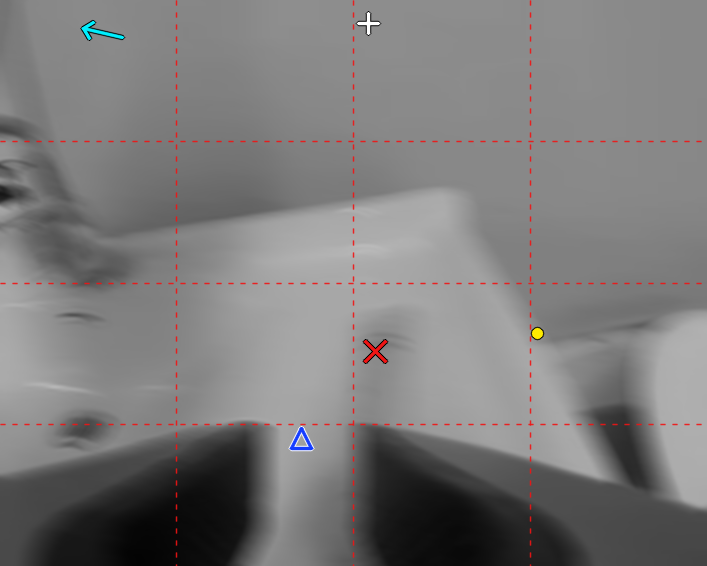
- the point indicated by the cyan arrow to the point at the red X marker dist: 69 cm.
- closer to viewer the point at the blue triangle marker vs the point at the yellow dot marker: The point at the blue triangle marker.
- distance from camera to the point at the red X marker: 30 cm.
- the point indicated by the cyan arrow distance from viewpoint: 45 cm.
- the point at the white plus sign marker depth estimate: 46 cm.
